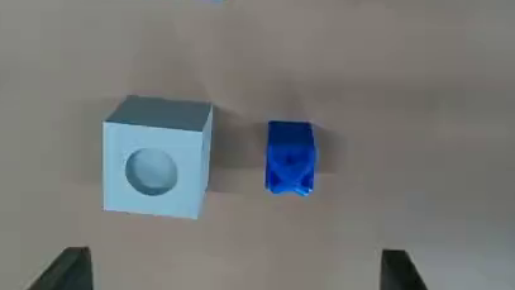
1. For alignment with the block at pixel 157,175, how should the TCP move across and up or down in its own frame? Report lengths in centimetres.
Go 10.0 centimetres to the left and 6.3 centimetres down.
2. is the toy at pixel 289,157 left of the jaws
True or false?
false
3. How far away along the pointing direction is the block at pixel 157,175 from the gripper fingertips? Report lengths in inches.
Still 12.0 inches.
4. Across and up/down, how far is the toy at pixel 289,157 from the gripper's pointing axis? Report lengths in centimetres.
To line the gripper up with the toy at pixel 289,157 in its own frame, it should move 2.5 centimetres to the right and 4.3 centimetres down.
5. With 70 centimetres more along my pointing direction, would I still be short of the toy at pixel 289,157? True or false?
false
